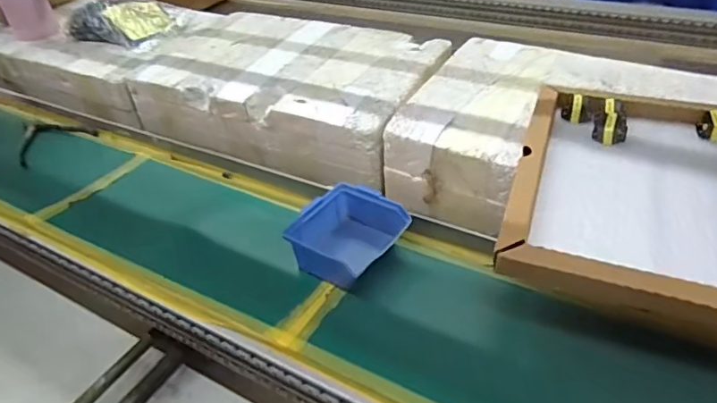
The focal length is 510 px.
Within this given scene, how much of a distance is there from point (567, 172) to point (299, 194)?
32.3 cm

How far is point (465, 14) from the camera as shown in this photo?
122.1 centimetres

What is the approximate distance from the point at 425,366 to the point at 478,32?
920 millimetres

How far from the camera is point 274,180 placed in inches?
26.22

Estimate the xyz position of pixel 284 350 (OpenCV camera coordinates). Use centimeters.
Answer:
(-6.4, 13.0, 46.3)

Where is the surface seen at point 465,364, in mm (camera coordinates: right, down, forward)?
(95, 142, 462)

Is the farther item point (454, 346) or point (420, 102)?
point (420, 102)

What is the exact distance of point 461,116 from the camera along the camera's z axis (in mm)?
623

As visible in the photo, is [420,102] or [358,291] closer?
[358,291]

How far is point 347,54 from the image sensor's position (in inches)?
31.72

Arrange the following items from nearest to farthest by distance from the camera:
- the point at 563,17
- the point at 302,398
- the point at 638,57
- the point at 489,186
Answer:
the point at 302,398, the point at 489,186, the point at 638,57, the point at 563,17

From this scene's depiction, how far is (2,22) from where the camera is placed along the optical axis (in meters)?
1.120

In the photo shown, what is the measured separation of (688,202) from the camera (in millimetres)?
463

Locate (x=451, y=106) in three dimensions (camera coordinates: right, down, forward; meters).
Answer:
(0.118, -0.122, 0.645)

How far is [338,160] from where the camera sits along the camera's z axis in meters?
0.680

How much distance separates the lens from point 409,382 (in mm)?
451

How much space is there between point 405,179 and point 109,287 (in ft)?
1.186

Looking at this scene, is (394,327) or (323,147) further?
(323,147)

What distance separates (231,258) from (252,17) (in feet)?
1.965

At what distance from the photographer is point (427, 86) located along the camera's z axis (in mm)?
698

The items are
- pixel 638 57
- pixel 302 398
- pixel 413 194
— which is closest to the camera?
pixel 302 398

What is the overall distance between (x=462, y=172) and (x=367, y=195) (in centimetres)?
11.9

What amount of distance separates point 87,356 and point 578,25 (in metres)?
1.111
